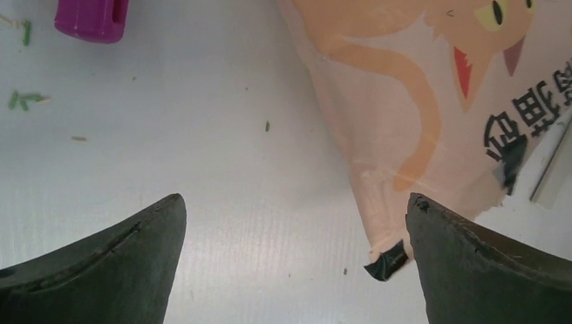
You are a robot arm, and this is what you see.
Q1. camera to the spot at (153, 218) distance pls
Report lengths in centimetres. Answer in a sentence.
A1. Its depth is about 11.9 centimetres.

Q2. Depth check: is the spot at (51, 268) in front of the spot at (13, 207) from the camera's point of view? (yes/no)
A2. Yes

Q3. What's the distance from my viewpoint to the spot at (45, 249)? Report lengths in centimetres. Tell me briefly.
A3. Maybe 18.0 centimetres.

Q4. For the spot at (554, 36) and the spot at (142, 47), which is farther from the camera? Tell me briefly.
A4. The spot at (554, 36), I'd say.

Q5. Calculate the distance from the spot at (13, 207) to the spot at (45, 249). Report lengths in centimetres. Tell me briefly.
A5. Around 2.4 centimetres, point to point.

